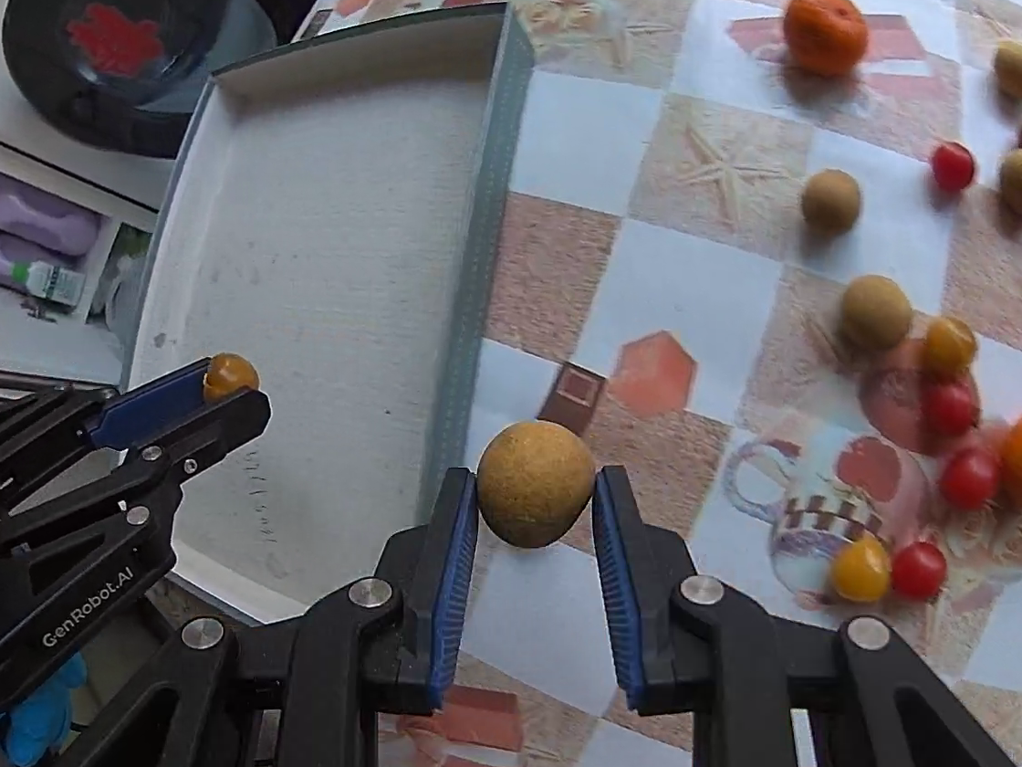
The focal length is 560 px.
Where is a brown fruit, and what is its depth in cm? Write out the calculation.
Position in the image: (537, 473)
Edge pixels: (498, 536), (565, 428)
Size in pixels = √((565 - 498)² + (536 - 428)²) = 127 px
Actual size ≈ 2.6 cm
Distance from the camera = focal length · actual size / size in pixels = 560 · 2.6 / 127 = 11.5 cm
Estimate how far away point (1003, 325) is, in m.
0.159
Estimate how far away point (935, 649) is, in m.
0.146
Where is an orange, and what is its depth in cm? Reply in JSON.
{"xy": [827, 32], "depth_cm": 17.2}
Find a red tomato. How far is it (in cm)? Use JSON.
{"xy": [918, 568], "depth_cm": 14.4}
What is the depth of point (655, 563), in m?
0.085
